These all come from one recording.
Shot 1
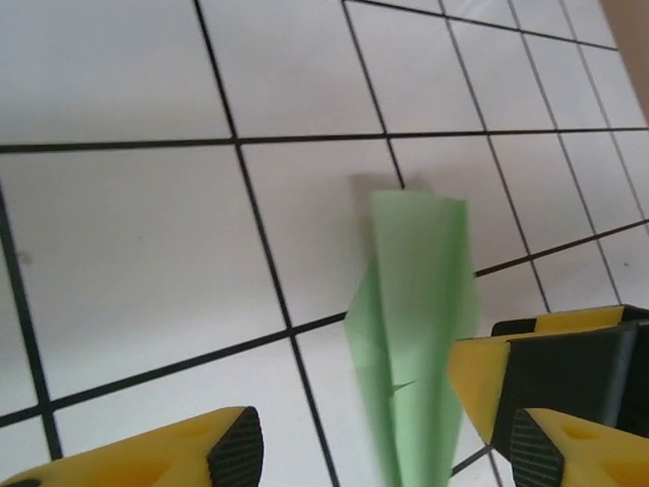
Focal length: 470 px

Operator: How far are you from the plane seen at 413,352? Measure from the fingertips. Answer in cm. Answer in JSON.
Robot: {"result_cm": 17.5}
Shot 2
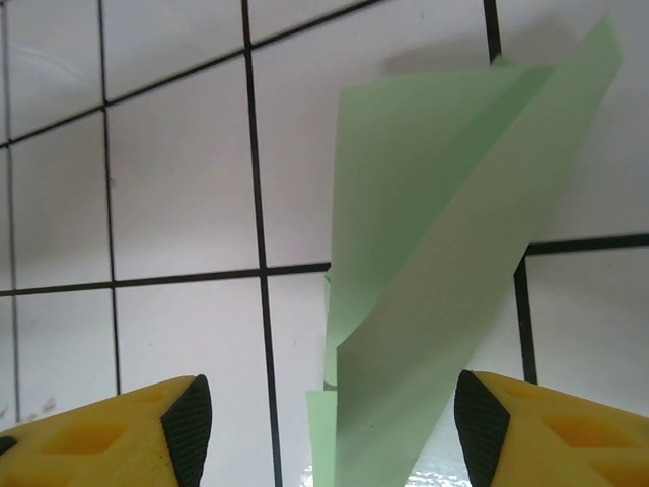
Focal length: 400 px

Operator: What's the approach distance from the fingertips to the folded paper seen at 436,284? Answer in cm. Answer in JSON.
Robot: {"result_cm": 4.4}
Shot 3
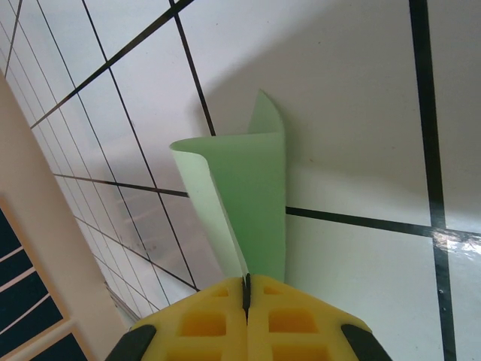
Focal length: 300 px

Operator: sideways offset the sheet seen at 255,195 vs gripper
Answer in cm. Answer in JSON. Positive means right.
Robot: {"right_cm": 0.4}
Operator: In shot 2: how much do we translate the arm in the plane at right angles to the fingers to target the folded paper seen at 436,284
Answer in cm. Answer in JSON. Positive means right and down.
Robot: {"right_cm": 3.5, "down_cm": -0.3}
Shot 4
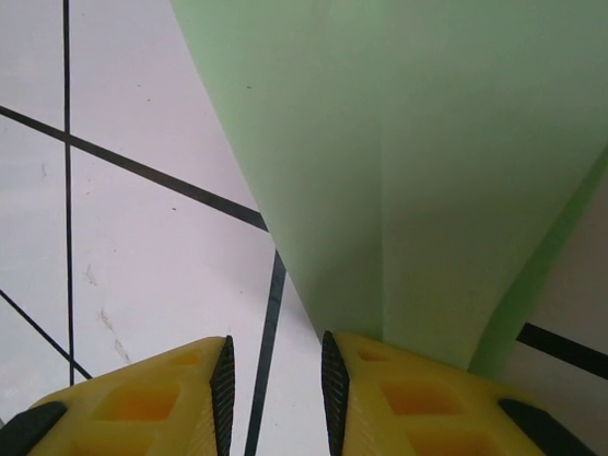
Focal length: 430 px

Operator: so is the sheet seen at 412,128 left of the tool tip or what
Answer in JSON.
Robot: {"result": false}
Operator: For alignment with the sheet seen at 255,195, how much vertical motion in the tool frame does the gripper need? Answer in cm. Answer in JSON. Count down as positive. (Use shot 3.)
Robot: {"down_cm": -1.7}
